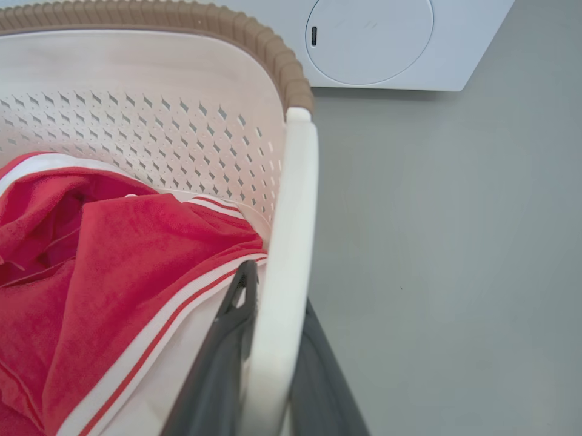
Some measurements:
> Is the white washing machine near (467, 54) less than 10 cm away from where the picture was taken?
Nope.
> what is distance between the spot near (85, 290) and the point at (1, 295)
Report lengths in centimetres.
Straight line: 6.1 cm.
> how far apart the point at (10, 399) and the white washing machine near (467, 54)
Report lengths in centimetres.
Looks like 36.2 cm.
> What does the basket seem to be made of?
Molded plastic
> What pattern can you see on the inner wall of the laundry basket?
The basket's wall has rows of small slanted holes.
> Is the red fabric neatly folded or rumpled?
The red fabric is rumpled and lies loosely in a heap.
